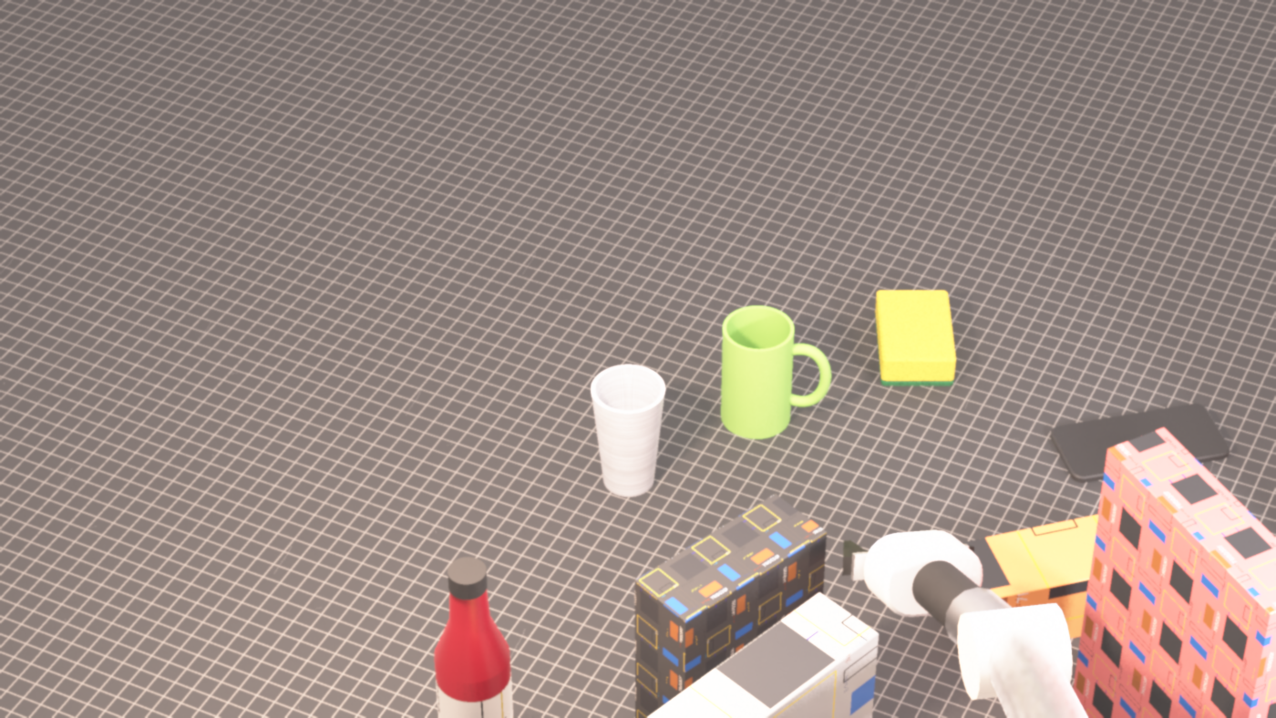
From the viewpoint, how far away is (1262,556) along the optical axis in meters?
2.03

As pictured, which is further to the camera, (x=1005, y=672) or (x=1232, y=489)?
(x=1232, y=489)

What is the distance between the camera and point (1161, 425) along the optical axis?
256.0 cm

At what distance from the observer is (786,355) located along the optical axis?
8.233ft

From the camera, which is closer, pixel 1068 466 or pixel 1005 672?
pixel 1005 672

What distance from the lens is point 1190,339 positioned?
2.67m

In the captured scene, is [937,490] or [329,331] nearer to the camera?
[937,490]

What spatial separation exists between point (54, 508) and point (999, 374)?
0.90 metres

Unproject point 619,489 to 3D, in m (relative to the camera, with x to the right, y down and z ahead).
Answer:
(-0.017, 0.119, 2.496)

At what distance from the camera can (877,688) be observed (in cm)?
231.8

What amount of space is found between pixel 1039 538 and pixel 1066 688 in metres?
0.51

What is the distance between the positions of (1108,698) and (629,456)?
488 mm

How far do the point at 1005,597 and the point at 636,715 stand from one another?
33.2 centimetres

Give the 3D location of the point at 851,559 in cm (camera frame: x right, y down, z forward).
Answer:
(16.9, 15.8, 216.6)

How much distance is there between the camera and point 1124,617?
7.162 ft

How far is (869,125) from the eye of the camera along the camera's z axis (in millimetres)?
2944

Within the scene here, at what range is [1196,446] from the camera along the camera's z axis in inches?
99.88
